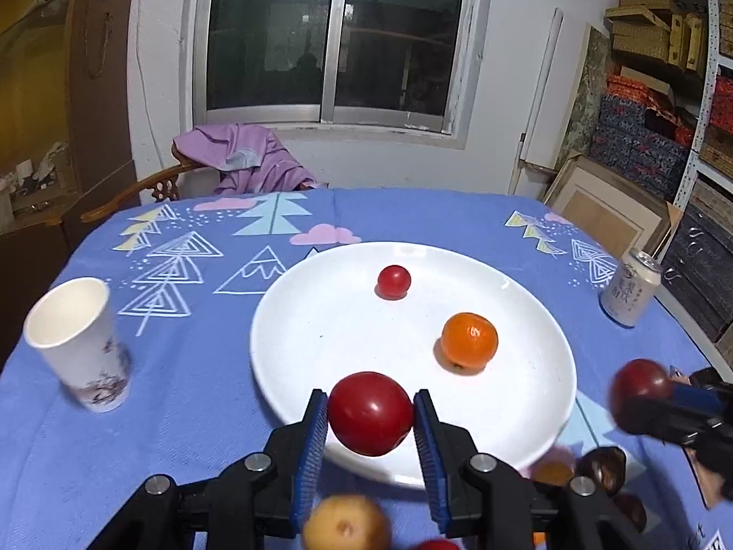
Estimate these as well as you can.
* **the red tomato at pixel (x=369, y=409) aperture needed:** 3.1 centimetres
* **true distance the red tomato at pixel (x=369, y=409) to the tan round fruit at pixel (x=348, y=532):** 7.6 centimetres
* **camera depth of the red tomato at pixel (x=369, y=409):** 11.0 centimetres
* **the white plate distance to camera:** 28.1 centimetres
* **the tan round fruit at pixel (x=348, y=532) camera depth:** 13.5 centimetres
